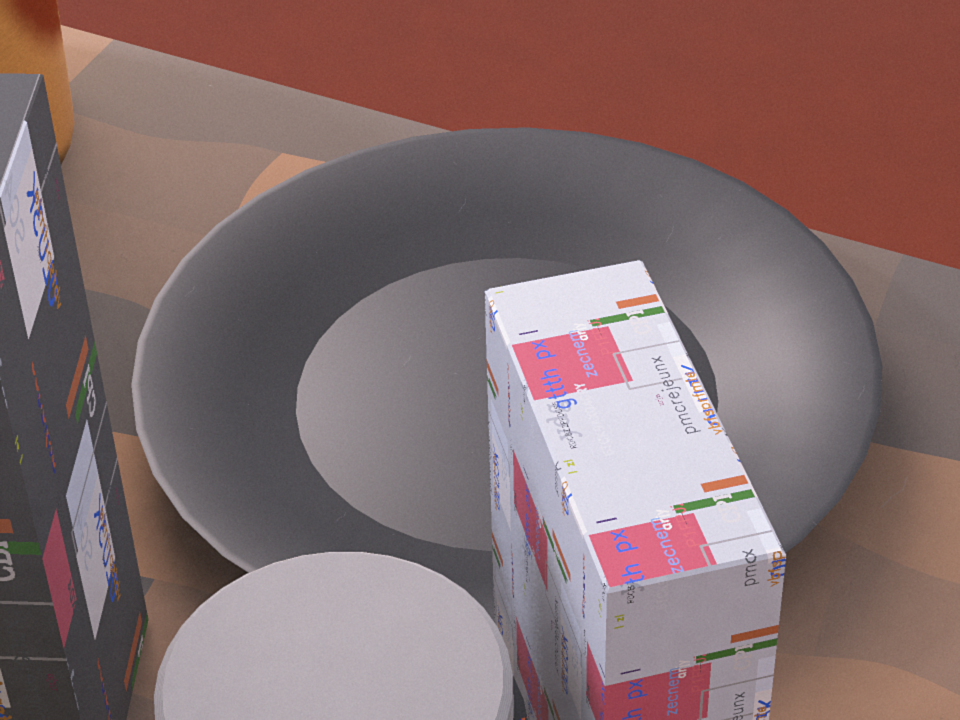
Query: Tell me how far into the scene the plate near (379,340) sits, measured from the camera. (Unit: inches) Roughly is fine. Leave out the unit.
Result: 30
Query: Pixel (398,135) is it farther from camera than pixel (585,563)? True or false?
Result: True
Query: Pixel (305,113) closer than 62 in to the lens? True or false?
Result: True
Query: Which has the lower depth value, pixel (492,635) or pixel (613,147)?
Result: pixel (492,635)
